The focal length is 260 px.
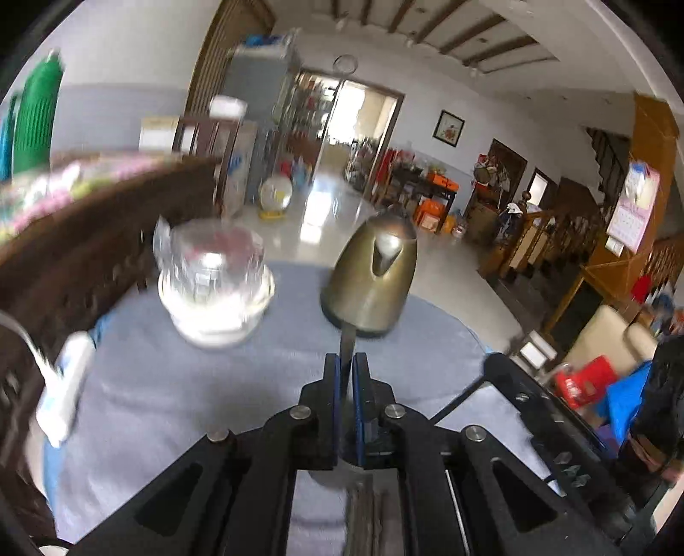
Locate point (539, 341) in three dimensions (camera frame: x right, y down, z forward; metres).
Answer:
(1.520, 0.364, 1.575)

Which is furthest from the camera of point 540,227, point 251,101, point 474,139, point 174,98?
point 474,139

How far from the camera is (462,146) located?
382.6cm

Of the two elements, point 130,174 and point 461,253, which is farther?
point 461,253

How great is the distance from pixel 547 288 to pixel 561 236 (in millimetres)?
880

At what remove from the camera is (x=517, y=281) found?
8.844ft

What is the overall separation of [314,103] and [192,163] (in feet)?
13.485

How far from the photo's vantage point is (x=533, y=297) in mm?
2373

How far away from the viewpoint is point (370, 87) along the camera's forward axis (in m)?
3.344

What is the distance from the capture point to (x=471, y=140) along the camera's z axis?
3.733 metres

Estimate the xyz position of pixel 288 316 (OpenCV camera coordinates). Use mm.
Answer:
(-99, 43, 485)

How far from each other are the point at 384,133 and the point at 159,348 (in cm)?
456.4

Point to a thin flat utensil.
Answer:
(346, 340)

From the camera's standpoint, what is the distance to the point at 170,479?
47 millimetres

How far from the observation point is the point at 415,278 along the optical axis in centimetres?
232.3

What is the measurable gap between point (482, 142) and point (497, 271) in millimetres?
2740

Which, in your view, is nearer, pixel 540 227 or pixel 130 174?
pixel 130 174

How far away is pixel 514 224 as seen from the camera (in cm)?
253.1
